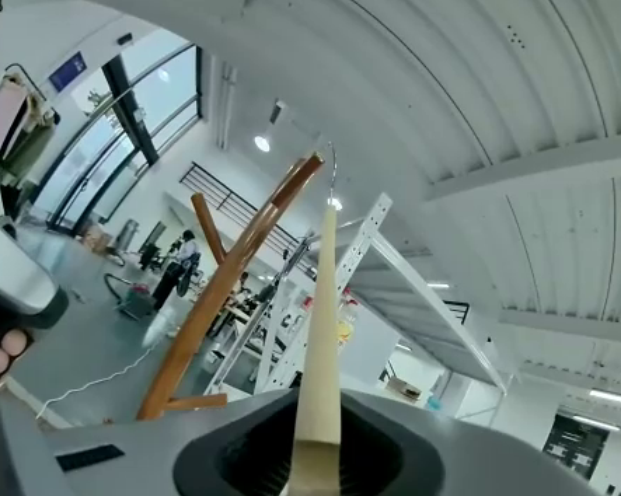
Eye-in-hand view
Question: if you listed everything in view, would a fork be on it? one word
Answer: No

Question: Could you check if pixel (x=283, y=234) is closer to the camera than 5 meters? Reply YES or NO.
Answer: NO.

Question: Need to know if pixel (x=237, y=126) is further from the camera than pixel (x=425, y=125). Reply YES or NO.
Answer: YES.

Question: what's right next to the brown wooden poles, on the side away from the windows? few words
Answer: a white metal frame with holes

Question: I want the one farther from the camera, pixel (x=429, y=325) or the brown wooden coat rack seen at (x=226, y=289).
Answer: Pixel (x=429, y=325).

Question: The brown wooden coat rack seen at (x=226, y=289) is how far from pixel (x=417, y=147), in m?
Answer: Around 1.52 meters.

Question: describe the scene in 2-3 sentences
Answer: Tilted wide-angle view of a bright indoor workspace with tall windows and a white ribbed ceiling. A pale wooden piece with a thin metal hook at its tip sticks up from the gripper in the foreground. Behind it are brown wooden poles, a white metal frame, and a cluttered work area.

